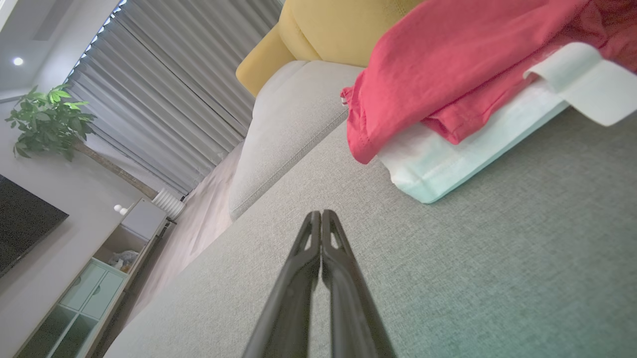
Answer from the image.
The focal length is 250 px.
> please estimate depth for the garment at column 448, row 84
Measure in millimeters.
About 159 mm
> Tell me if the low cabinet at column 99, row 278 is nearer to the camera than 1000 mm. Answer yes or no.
No
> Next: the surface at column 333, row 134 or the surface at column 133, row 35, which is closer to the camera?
The surface at column 333, row 134
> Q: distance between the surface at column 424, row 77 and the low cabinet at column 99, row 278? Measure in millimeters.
About 2578 mm
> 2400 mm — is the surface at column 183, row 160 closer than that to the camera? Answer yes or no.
No
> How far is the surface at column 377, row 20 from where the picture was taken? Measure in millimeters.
About 514 mm
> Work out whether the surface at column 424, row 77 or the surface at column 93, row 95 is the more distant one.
The surface at column 93, row 95
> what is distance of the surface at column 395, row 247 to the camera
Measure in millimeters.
About 170 mm
